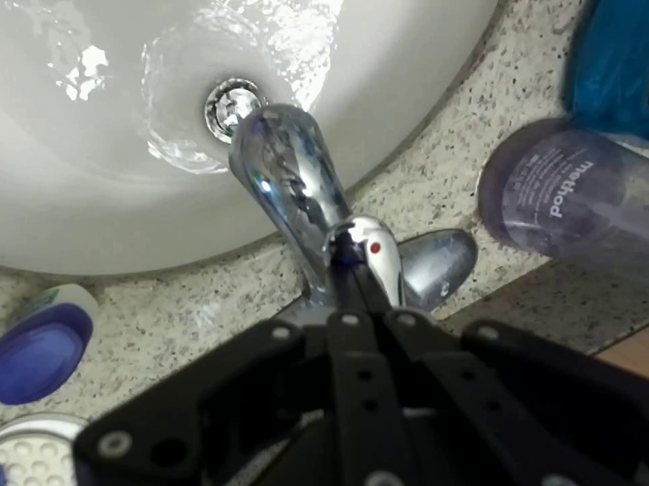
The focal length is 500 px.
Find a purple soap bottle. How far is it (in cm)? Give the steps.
Position in the image: (558, 190)
Endpoints: (575, 258), (608, 138)
Size in the image = sqrt((608 - 575)**2 + (258 - 138)**2) = 124 px
Real size ~ 6.3 cm
Distance from the camera = focal length * real size / size in the image = 500 * 6.3 / 124 = 25.4 cm
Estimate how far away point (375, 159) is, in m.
0.29
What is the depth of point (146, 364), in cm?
30.6
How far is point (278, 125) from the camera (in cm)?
20.7
